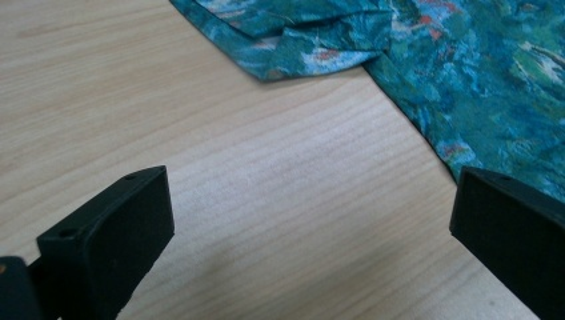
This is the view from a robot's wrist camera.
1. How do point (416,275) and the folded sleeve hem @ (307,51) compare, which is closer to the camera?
Looks like point (416,275).
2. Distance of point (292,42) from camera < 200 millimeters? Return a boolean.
true
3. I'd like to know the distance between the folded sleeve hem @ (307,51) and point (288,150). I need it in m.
Straight line: 0.056 meters.
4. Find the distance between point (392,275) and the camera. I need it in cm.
The depth is 11.1 centimeters.
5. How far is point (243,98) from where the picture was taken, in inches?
Roughly 5.8 inches from the viewpoint.
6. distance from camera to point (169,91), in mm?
Point (169,91) sits about 150 millimeters away.
